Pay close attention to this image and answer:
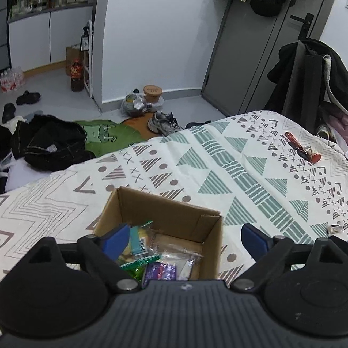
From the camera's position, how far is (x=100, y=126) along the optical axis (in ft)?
3.91

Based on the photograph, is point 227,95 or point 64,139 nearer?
point 64,139

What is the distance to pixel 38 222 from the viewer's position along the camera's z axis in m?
0.29

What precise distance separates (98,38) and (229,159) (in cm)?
113.7

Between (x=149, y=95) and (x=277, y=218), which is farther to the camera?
(x=149, y=95)

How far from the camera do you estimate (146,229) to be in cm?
28.5

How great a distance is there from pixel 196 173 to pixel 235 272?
0.23 m

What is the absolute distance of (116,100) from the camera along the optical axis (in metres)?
1.31

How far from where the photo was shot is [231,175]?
450 millimetres

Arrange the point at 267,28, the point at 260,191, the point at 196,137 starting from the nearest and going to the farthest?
the point at 260,191
the point at 196,137
the point at 267,28

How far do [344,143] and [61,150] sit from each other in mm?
1246

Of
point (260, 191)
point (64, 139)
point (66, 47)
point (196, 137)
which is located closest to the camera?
point (260, 191)

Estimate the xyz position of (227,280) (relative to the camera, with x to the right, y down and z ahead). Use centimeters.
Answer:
(8.6, 17.2, 28.2)

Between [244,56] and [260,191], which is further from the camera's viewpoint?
[244,56]

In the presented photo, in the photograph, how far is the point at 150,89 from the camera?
1299mm

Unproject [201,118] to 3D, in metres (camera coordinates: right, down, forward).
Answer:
(0.210, -0.425, 1.473)

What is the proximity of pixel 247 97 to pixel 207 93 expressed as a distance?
0.44 meters

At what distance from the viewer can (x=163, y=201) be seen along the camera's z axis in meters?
0.27

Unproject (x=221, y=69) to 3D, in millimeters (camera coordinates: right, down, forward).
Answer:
(378, -862, 1455)

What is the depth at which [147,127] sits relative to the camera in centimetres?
123.7

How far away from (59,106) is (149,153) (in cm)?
127.5

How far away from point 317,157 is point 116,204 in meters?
0.62

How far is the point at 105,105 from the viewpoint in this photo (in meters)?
1.29
